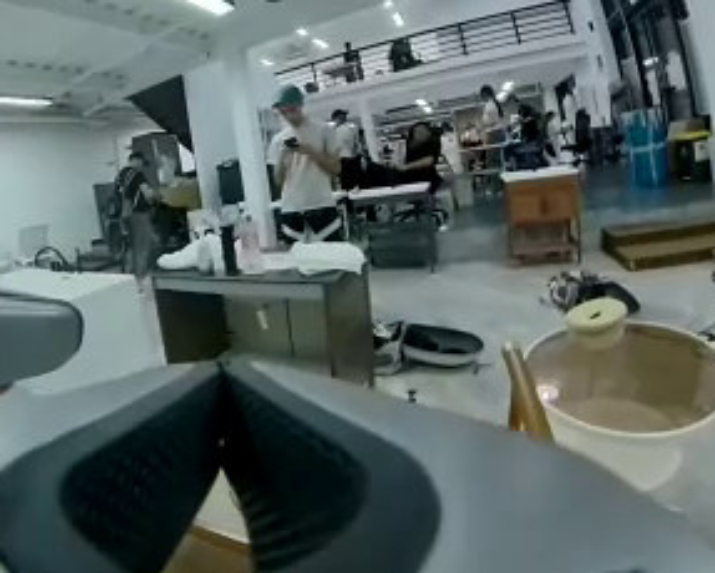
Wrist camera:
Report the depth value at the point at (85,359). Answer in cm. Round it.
177 cm

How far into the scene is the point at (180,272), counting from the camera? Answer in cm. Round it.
137 cm

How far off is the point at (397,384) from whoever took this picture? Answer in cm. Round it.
195 cm

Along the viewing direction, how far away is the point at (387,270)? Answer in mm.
3796 mm

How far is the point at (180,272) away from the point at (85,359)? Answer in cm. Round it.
101 cm

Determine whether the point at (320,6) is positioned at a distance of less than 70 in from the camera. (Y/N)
N

